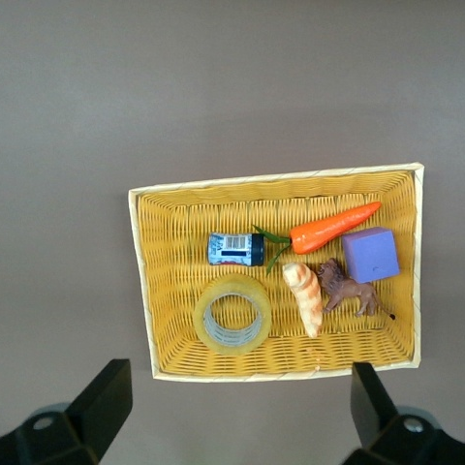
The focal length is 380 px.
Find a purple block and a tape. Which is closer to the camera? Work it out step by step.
Purple block: at (369, 249), depth ≈ 50.0 cm
Tape: at (227, 341), depth ≈ 55.4 cm
Compare the depths: 50.0 < 55.4
Closer to the camera: purple block
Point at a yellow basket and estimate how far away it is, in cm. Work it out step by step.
Pixel: (175, 217)
Endpoints: (142, 289), (420, 265)
Apparent size = √((420 - 142)² + (289 - 265)²) = 279 px
Physical size ≈ 37.3 cm
Depth = focal length × physical size / apparent size = 380 × 37.3 / 279 = 50.8 cm
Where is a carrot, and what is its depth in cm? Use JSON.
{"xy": [307, 237], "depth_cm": 52.6}
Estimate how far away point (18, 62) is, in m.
0.517
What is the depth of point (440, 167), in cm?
54.0
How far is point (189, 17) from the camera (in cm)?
50.8
